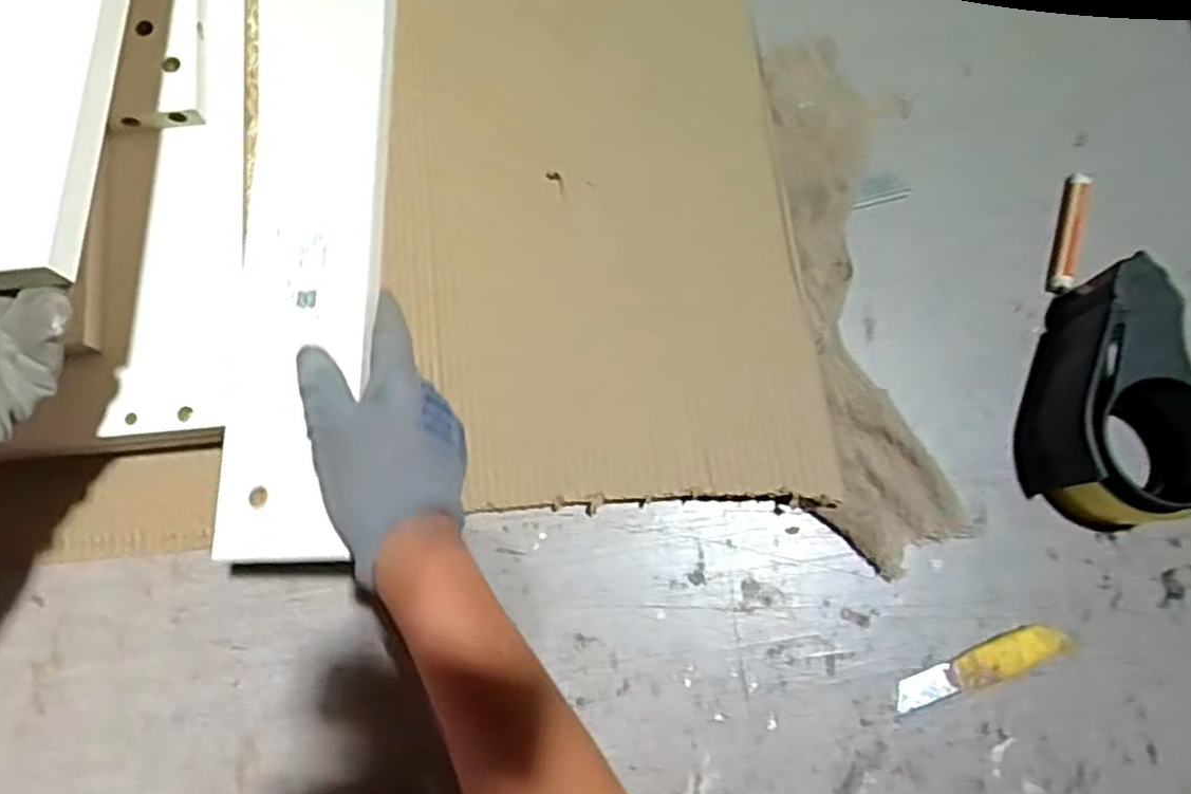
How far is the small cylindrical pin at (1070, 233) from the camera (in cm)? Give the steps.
Opposite edges: (1078, 173), (1058, 294)
Physical size across the line of sight ≈ 8.6 cm
Size in the image = sqrt((1078 - 1058)^2 + (294 - 173)^2) = 123 px
Focal length ≈ 790 px
Depth = focal length * physical size / size in the image = 790 * 8.6 / 123 = 55.2 cm
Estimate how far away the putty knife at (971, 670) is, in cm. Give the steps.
Opposite edges: (895, 702), (1065, 634)
Physical size across the line of sight ≈ 11.3 cm
Size in the image = sqrt((1065 - 895)^2 + (702 - 634)^2) = 183 px
Depth = focal length * physical size / size in the image = 790 * 11.3 / 183 = 48.8 cm
